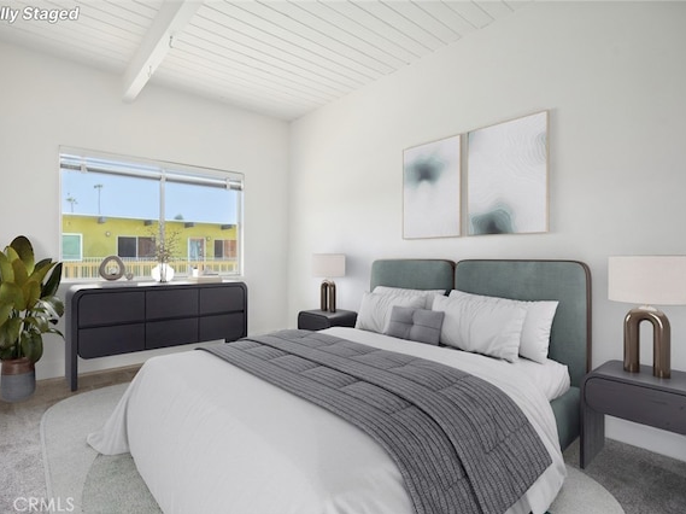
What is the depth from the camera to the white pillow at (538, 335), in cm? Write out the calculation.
Edge pixels: (538, 300), (538, 363)
Physical size across the line of sight ≈ 39.5 cm
Size in pixels = 363 - 300 = 63 px
Focal length ≈ 390 px
Distance = focal length × physical size / size in pixels = 390 × 39.5 / 63 = 244.5 cm
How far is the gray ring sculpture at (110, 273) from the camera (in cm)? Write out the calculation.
Edge pixels: (98, 268), (125, 268)
Physical size across the line of sight ≈ 26.7 cm
Size in pixels = 125 - 98 = 27 px
Distance = focal length × physical size / size in pixels = 390 × 26.7 / 27 = 385.7 cm
